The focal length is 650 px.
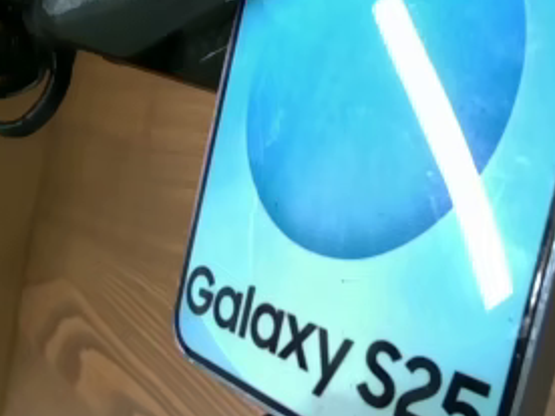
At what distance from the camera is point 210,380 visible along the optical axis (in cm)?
49.4

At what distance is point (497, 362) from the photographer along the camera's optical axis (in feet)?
0.24

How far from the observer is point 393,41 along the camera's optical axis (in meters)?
0.09

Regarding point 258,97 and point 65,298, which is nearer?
point 258,97

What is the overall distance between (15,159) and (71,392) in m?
0.31

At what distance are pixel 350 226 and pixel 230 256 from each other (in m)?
0.03

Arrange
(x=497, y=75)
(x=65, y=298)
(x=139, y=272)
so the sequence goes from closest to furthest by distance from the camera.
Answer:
(x=497, y=75) < (x=139, y=272) < (x=65, y=298)

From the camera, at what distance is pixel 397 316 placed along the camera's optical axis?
85 mm

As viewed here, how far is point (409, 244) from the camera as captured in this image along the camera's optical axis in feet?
0.28

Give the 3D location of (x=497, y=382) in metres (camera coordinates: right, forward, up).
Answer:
(0.025, 0.073, -0.020)

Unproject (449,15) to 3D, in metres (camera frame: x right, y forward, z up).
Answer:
(0.022, 0.085, 0.025)

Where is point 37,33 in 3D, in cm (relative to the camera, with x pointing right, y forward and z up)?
(-5.1, 13.8, 3.7)

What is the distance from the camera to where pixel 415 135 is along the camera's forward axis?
0.09 metres

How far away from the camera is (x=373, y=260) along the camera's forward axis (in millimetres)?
89

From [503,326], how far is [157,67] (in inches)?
4.37

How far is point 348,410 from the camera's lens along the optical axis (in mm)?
88

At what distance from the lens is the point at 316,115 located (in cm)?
10.1

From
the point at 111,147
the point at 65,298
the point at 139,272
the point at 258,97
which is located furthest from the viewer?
the point at 65,298

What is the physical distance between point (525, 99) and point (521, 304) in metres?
0.02

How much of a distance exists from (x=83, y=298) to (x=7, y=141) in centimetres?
25.0

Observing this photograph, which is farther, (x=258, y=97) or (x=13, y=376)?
(x=13, y=376)

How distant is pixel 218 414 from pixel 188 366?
0.183ft

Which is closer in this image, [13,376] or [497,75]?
[497,75]
